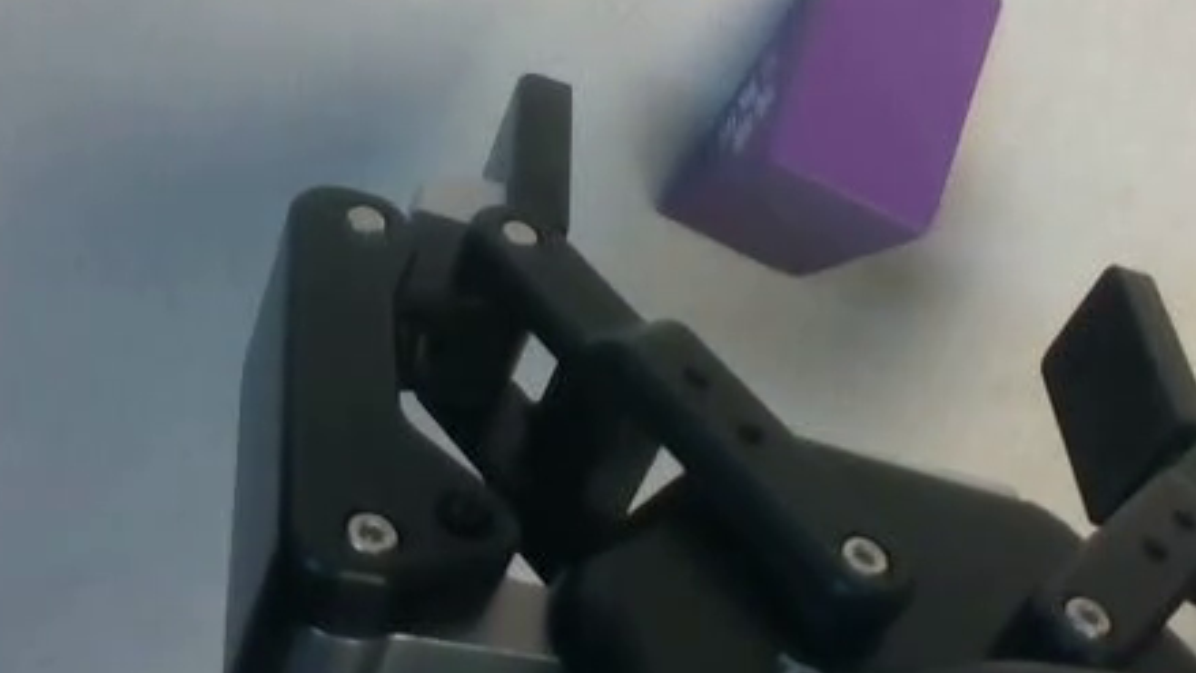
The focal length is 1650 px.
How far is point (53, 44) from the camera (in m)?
0.260
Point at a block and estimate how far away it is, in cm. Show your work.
Pixel: (835, 96)
Edges: (758, 54), (946, 175)
Span in pixels = √((946 − 758)² + (175 − 54)²) = 224 px
True span ≈ 3.5 cm
Distance from the camera = focal length × true span ÷ span in pixels = 1650 × 3.5 ÷ 224 = 25.8 cm
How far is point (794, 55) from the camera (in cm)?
24.3
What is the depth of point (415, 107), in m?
0.267
